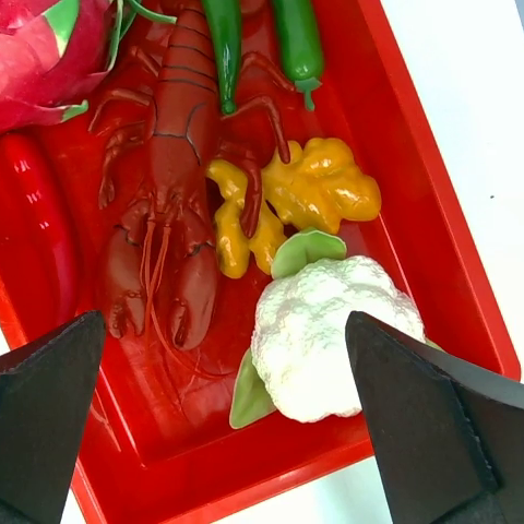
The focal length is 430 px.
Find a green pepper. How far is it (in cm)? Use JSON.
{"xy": [295, 16], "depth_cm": 30.3}
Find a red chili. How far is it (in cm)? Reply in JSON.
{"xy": [47, 206], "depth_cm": 30.7}
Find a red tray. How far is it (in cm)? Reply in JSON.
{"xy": [154, 464], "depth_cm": 33.5}
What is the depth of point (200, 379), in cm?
33.7
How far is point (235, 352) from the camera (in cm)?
33.6
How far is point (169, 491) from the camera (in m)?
0.29
